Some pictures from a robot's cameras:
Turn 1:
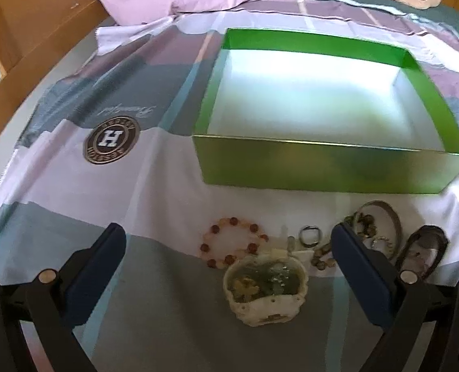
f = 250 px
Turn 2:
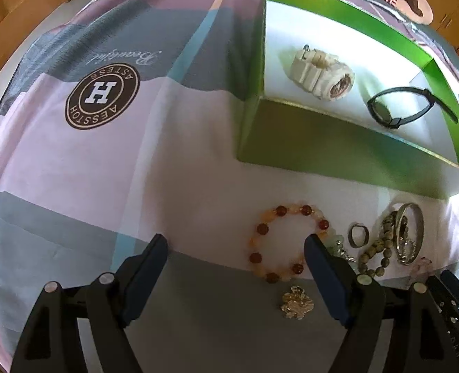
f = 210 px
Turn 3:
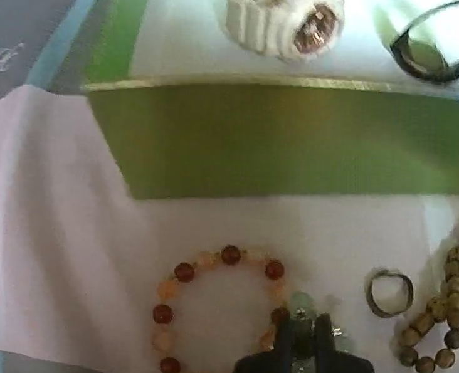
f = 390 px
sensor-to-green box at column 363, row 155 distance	13.3 cm.
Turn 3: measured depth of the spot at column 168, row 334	13.8 cm.
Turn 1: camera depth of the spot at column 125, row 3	38.4 cm.
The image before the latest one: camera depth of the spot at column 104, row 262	12.3 cm.
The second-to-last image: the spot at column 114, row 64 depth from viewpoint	17.3 cm.
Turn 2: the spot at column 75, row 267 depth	11.8 cm.
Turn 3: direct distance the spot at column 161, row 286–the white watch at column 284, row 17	13.1 cm.
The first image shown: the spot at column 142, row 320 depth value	18.1 cm.
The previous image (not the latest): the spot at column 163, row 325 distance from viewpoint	11.5 cm.
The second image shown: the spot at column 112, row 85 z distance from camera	16.5 cm.
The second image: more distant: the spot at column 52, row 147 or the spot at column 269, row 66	The spot at column 269, row 66.
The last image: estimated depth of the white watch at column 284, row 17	16.9 cm.
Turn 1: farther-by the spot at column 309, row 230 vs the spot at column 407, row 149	5.1 cm.
